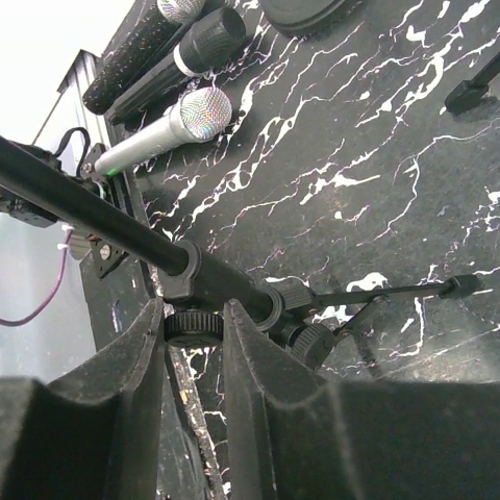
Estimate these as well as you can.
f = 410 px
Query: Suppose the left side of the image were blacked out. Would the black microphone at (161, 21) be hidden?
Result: yes
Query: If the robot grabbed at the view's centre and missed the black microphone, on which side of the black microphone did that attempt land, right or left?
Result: right
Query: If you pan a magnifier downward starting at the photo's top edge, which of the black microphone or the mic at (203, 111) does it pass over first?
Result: the black microphone
